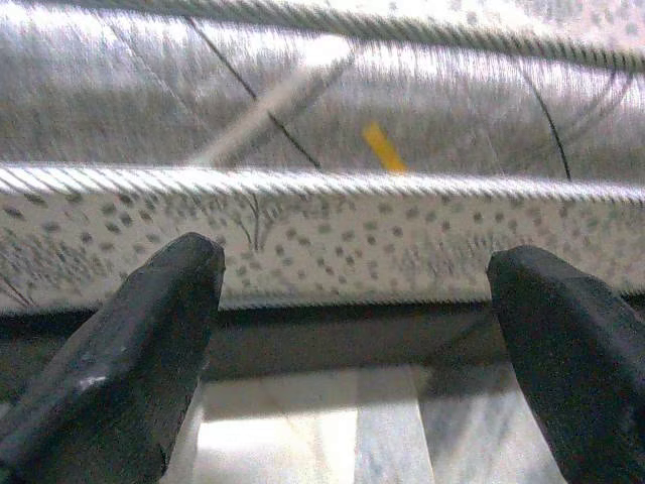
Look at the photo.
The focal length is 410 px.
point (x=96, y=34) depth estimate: 14.6 centimeters.
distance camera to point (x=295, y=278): 25.9 centimeters.
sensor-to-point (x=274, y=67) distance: 16.0 centimeters.
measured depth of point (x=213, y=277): 9.2 centimeters.
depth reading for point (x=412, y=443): 48.9 centimeters.
